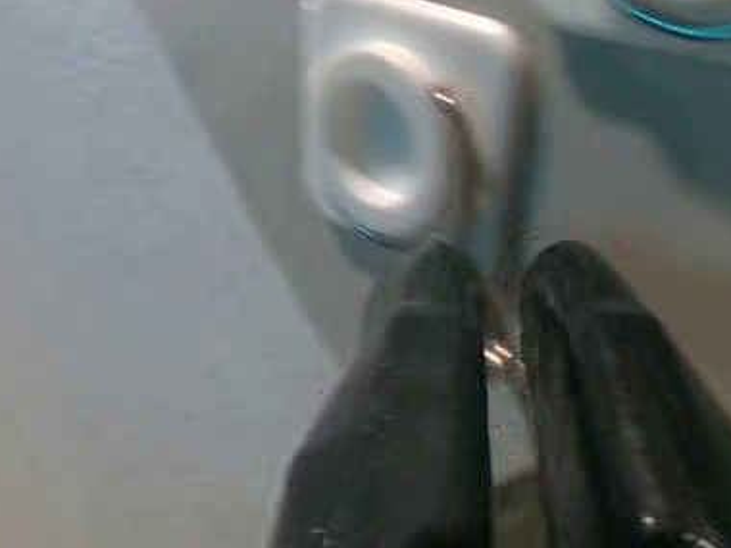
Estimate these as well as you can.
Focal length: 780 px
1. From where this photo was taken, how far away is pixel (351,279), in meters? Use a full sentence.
Pixel (351,279) lies at roughly 0.157 m from the camera.
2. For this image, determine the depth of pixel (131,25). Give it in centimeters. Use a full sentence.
From the lens, pixel (131,25) is about 19.5 cm away.
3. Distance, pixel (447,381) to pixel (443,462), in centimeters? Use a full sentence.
Between pixel (447,381) and pixel (443,462), the distance is 0.9 cm.
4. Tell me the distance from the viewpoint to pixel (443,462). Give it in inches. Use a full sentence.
From the viewpoint of this photo, pixel (443,462) is 2.4 in away.
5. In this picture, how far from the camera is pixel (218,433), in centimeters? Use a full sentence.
From the lens, pixel (218,433) is about 23.2 cm away.
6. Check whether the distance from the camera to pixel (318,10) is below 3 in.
no
